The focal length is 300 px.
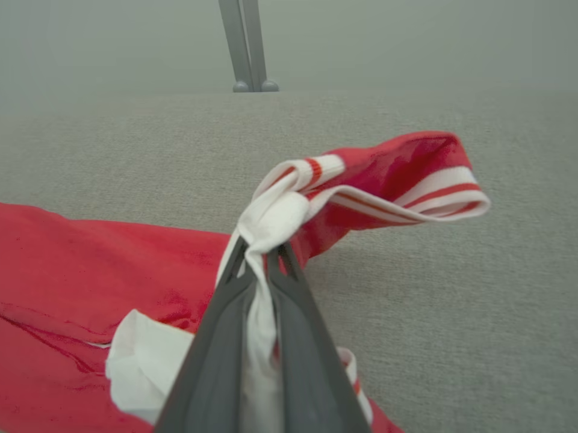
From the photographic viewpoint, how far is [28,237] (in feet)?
0.728

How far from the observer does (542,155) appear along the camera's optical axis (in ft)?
0.904

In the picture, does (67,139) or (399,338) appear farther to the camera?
(67,139)

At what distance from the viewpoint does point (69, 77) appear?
725 mm

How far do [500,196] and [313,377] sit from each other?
9.75 inches

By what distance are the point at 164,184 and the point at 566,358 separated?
30.6 centimetres

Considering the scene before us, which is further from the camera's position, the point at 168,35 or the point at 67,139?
the point at 168,35

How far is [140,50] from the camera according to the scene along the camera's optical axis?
64.6 cm

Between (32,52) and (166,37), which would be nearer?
(166,37)

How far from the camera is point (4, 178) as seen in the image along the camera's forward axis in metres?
0.304

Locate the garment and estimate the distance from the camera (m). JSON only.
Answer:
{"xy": [65, 271], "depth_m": 0.206}

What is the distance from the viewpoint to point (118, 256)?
20.6cm

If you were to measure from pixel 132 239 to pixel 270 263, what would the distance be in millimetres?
179

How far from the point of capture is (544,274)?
0.668ft

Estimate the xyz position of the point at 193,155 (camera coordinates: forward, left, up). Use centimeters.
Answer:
(29.9, 9.8, 6.4)

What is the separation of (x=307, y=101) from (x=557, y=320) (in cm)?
29.7

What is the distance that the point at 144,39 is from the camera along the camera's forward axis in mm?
625

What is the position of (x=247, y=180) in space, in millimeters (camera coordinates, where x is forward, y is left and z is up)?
(270, 38, 33)
